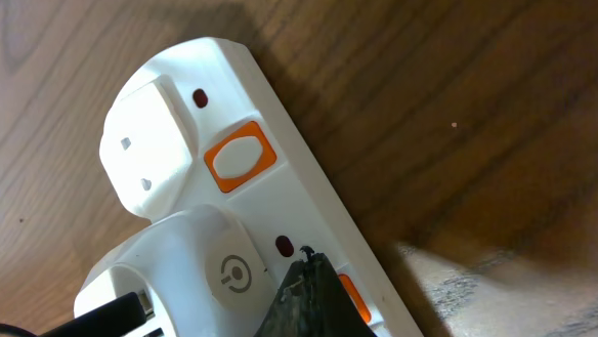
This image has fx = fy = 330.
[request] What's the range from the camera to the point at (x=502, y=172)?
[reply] 3.5 inches, roughly.
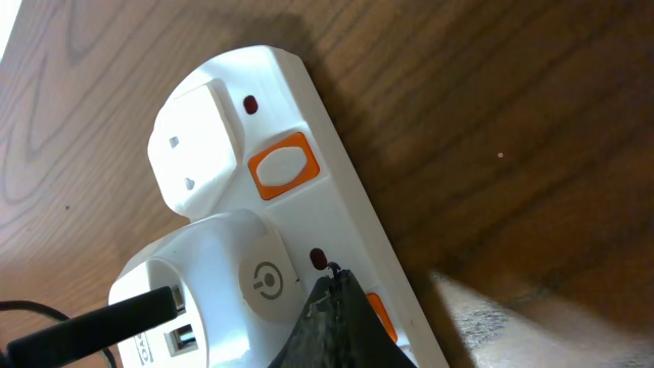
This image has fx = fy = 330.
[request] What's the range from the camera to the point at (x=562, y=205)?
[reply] 3.4 inches, roughly.
